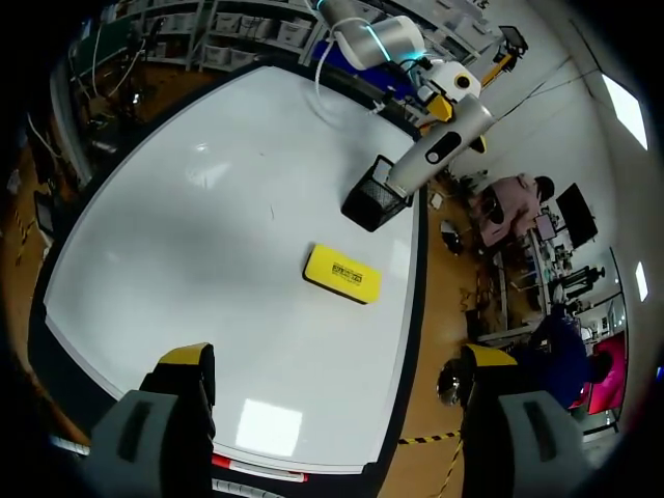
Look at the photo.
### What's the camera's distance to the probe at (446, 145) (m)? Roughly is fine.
~0.22 meters.

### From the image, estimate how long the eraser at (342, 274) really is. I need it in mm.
~114 millimeters.

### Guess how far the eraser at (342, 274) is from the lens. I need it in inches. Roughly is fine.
~12 inches.

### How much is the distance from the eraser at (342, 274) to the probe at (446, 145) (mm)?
~220 millimeters.

